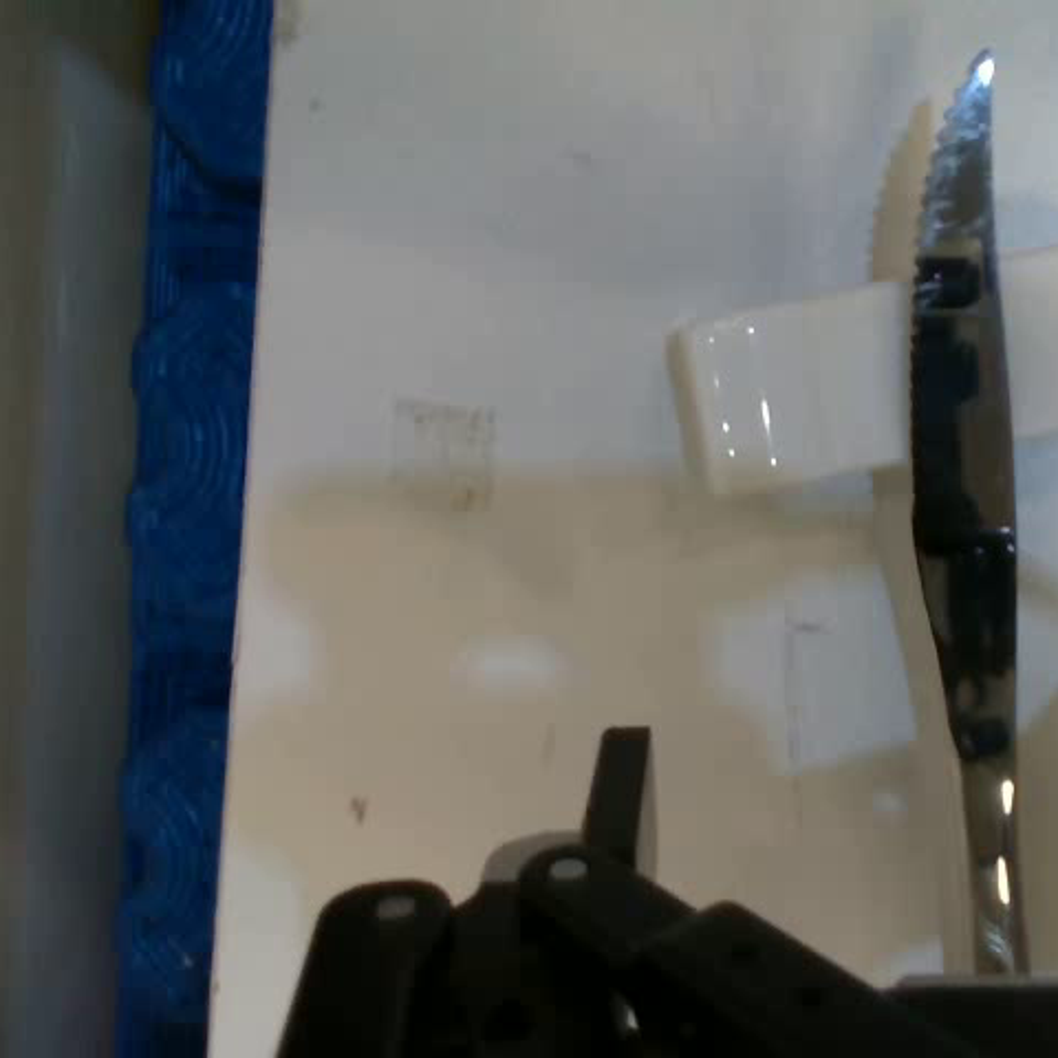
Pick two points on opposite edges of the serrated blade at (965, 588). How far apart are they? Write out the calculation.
Actual span ≈ 15.6 cm
Edge pixels: (953, 103), (975, 962)
Span in the image = √((975 - 953)² + (962 - 103)²) = 859 px
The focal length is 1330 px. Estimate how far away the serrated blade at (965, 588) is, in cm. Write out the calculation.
Depth = focal length × actual span / span in the image = 1330 × 15.6 / 859 = 24.2 cm
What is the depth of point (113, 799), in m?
0.499
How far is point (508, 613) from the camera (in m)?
0.253
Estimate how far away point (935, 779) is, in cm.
24.9
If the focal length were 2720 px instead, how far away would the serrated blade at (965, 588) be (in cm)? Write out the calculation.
Depth = focal length × actual span / span in the image = 2720 × 15.6 / 859 = 49.4 cm
